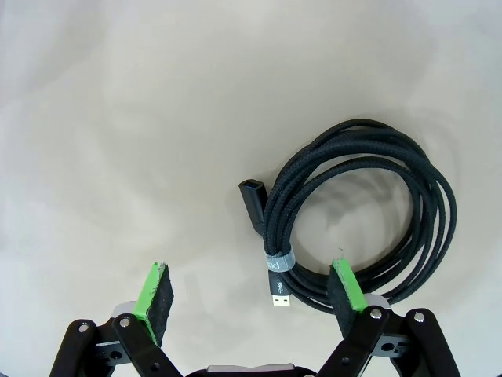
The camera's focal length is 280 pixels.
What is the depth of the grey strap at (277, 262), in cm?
16.6
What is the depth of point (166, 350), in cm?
21.3
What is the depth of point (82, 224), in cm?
17.8
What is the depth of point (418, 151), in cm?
15.5
